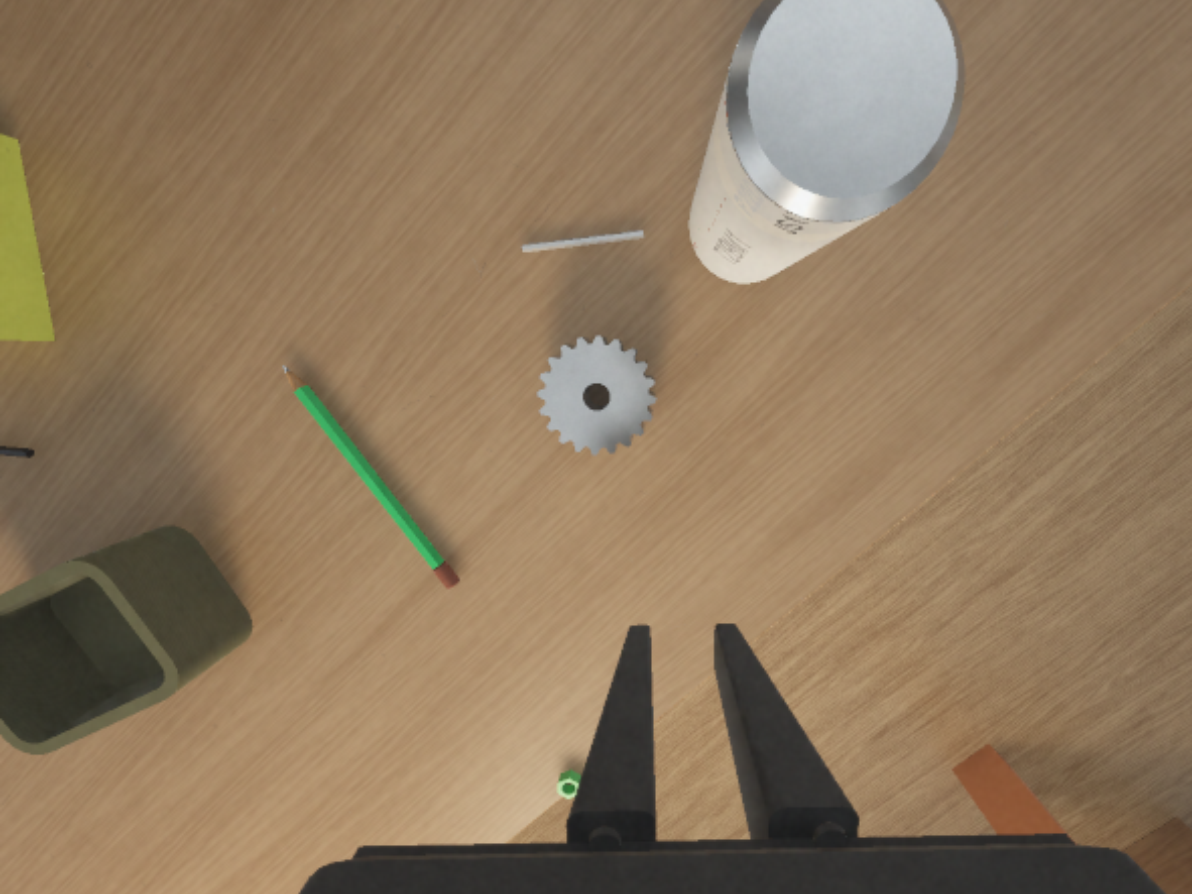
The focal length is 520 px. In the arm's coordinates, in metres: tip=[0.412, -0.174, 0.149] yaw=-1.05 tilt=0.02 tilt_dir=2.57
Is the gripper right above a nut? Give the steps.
Nut: pixel (565, 788)
Where the gripper would land: (669, 508)
Error right in the picture ≈ -0.063 m
Error up in the picture ≈ -0.175 m
Picture right, in the arm's axes = (cos(yaw), sin(yaw)) = (cos(-1.05), sin(-1.05)) = (0.498, -0.867)
Picture up, in the arm's axes = (-sin(yaw), cos(yaw)) = (0.867, 0.498)
Move = error right × picture right + error up × picture up = -0.063 × (0.498, -0.867) + (-0.175) × (0.867, 0.498) = (-0.183, -0.033) m
Target = tip + move = (0.412, -0.174) + (-0.183, -0.033) = (0.229, -0.207) m
Length of the move = √((-0.183)² + (-0.033)²) = 0.186 m
Lined up (within 0.02 m)? 0.186 ≥ 0.02, so no
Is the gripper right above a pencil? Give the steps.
Pencil: pixel (372, 481)
Where the gripper would land: (669, 508)
Error right in the picture ≈ -0.152 m
Error up in the picture ≈ 0.019 m
Picture right, in the arm's axes = (cos(yaw), sin(yaw)) = (cos(-1.05), sin(-1.05)) = (0.498, -0.867)
Picture up, in the arm's axes = (-sin(yaw), cos(yaw)) = (0.867, 0.498)
Move = error right × picture right + error up × picture up = -0.152 × (0.498, -0.867) + 0.019 × (0.867, 0.498) = (-0.059, 0.141) m
Target = tip + move = (0.412, -0.174) + (-0.059, 0.141) = (0.353, -0.033) m
Length of the move = √((-0.059)² + 0.141²) = 0.153 m
Lined up (within 0.02 m)? 0.153 ≥ 0.02, so no
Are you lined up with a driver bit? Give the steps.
Driver bit: pixel (583, 241)
Where the gripper would land: (669, 508)
Error right in the picture ≈ -0.039 m
Error up in the picture ≈ 0.133 m
Picture right, in the arm's axes = (cos(yaw), sin(yaw)) = (cos(-1.05), sin(-1.05)) = (0.498, -0.867)
Picture up, in the arm's axes = (-sin(yaw), cos(yaw)) = (0.867, 0.498)
Move = error right × picture right + error up × picture up = -0.039 × (0.498, -0.867) + 0.133 × (0.867, 0.498) = (0.096, 0.100) m
Target = tip + move = (0.412, -0.174) + (0.096, 0.100) = (0.508, -0.074) m
Length of the move = √(0.096² + 0.100²) = 0.139 m
Lined up (within 0.02 m)? 0.139 ≥ 0.02, so no
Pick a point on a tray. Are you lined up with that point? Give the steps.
Tray: pixel (97, 648)
Where the gripper would land: (669, 508)
Error right in the picture ≈ -0.326 m
Error up in the picture ≈ -0.079 m
Picture right, in the arm's axes = (cos(yaw), sin(yaw)) = (cos(-1.05), sin(-1.05)) = (0.498, -0.867)
Picture up, in the arm's axes = (-sin(yaw), cos(yaw)) = (0.867, 0.498)
Move = error right × picture right + error up × picture up = -0.326 × (0.498, -0.867) + (-0.079) × (0.867, 0.498) = (-0.231, 0.243) m
Target = tip + move = (0.412, -0.174) + (-0.231, 0.243) = (0.181, 0.069) m
Length of the move = √((-0.231)² + 0.243²) = 0.335 m
Lined up (within 0.02 m)? 0.335 ≥ 0.02, so no
